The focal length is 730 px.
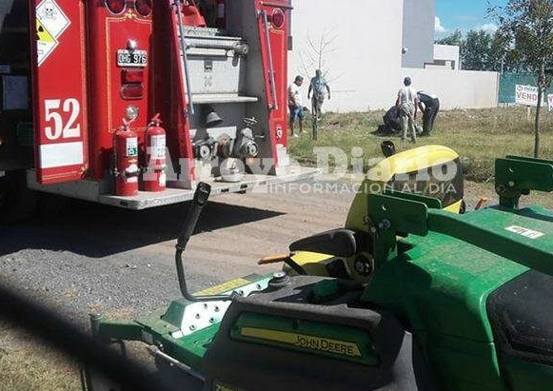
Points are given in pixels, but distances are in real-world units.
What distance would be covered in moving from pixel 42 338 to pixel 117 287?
5.25 meters

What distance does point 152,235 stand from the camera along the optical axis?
26.3ft

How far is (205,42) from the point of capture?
26.2 feet

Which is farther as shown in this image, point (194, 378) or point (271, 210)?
point (271, 210)

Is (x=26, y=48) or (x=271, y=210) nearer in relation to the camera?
(x=26, y=48)

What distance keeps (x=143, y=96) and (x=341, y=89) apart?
2616 cm

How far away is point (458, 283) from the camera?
2.14 metres

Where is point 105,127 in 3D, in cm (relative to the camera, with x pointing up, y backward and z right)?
(68, -719, -168)

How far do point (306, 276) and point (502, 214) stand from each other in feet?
2.69

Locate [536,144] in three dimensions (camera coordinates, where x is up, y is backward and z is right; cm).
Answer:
(89, -1253, 453)

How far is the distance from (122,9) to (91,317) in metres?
4.34

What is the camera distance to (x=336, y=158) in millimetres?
14328

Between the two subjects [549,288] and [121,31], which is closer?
[549,288]

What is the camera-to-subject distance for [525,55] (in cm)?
1222

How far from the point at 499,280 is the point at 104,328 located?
6.79ft

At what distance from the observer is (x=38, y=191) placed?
808 cm

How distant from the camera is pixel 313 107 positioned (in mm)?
19050

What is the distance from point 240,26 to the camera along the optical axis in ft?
28.2

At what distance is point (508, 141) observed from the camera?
18237 mm

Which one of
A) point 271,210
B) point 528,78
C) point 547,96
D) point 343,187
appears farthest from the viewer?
point 528,78

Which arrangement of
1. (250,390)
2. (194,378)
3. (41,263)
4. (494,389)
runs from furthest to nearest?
1. (41,263)
2. (194,378)
3. (250,390)
4. (494,389)

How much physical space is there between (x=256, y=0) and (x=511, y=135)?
13760 mm

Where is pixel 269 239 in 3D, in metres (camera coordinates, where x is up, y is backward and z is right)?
(-0.47, -7.79, -0.07)
